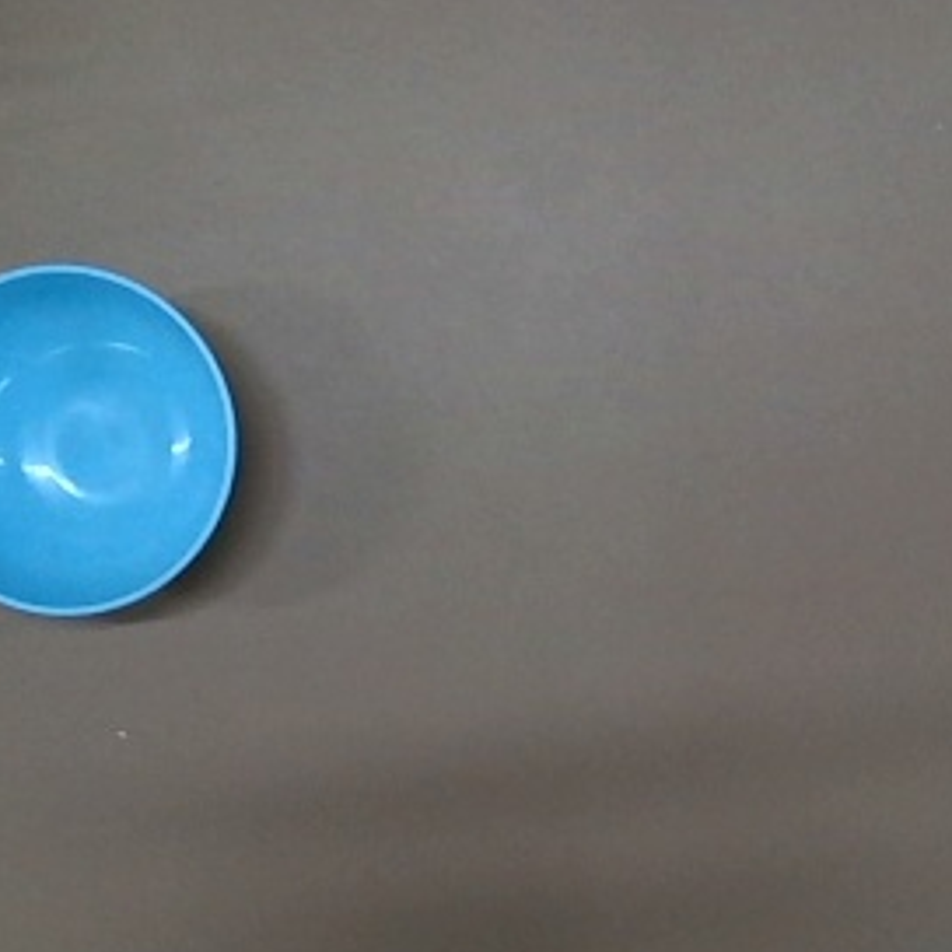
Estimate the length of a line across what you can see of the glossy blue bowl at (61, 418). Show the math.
Real size ≈ 13.6 cm
Opposite edges: (63, 267), (63, 614)
Size in the image = 614 − 267 = 347 px
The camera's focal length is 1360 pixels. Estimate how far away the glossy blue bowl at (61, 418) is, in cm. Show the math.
Distance = focal length × real size / size in the image = 1360 × 13.6 / 347 = 53.3 cm
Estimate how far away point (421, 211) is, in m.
0.561
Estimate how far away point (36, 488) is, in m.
0.561
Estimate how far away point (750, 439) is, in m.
0.565
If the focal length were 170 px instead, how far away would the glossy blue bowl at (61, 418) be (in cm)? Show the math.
Distance = focal length × real size / size in the image = 170 × 13.6 / 347 = 6.7 cm
